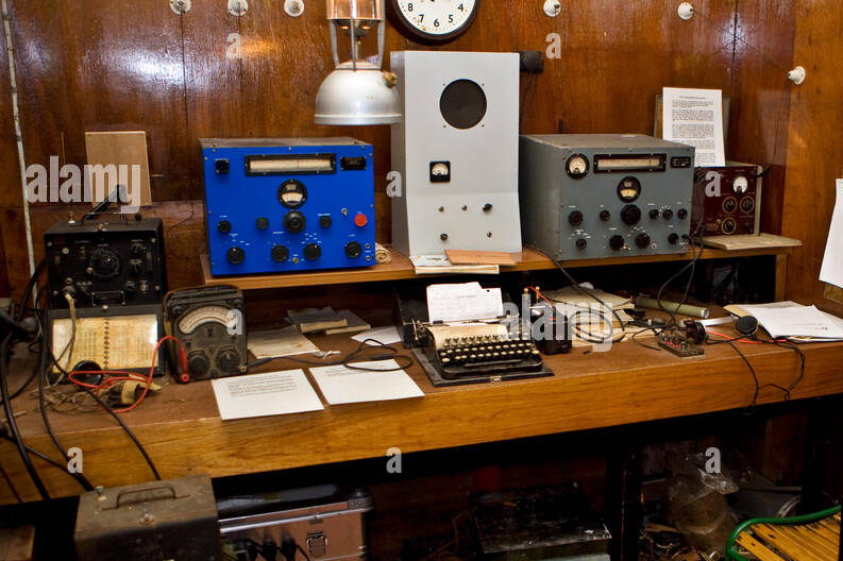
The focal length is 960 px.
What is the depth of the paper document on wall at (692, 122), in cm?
324.7
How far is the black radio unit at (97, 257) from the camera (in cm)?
242.8
